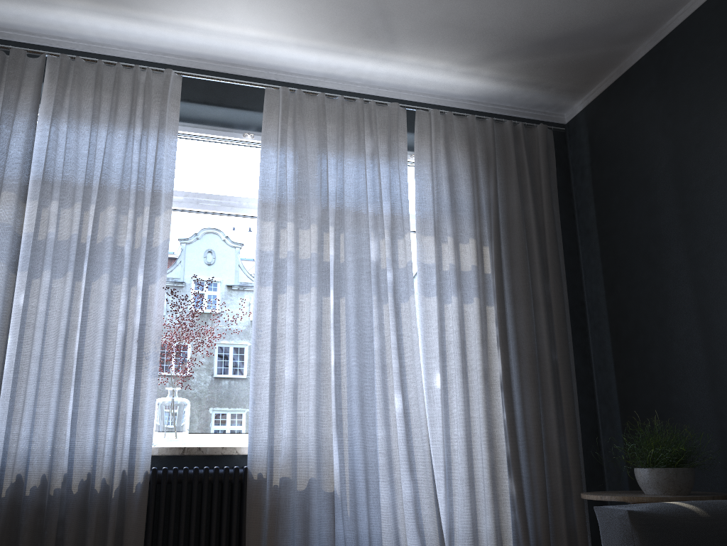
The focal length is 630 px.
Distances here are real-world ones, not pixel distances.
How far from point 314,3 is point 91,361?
2063 millimetres

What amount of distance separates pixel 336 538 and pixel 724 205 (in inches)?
94.5

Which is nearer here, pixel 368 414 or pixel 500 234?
pixel 368 414

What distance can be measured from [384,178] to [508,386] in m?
1.34

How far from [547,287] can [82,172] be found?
260cm

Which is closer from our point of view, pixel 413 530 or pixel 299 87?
pixel 413 530

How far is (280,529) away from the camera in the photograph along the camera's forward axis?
2921 millimetres

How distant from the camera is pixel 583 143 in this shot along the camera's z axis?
13.3 feet

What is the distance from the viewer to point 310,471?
3.02 meters

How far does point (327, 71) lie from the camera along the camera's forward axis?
3.76 meters

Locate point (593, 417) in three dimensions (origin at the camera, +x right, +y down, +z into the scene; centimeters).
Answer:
(136, 80, 373)

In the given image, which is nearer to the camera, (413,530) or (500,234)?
(413,530)

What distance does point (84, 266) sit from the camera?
296 cm

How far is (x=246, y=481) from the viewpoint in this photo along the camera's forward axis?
9.68ft

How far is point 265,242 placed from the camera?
327cm

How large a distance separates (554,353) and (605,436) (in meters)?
0.59

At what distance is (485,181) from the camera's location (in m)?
3.76

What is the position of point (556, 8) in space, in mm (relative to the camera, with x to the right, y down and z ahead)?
(997, -1420, 3256)

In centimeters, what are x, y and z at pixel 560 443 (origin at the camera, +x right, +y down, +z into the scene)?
(106, 86, 337)

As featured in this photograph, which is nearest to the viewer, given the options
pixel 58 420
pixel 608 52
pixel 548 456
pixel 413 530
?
pixel 58 420

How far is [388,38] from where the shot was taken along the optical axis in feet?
11.4

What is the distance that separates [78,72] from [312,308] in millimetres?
1688

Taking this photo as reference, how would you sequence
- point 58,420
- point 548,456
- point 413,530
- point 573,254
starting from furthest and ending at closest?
point 573,254 > point 548,456 > point 413,530 > point 58,420
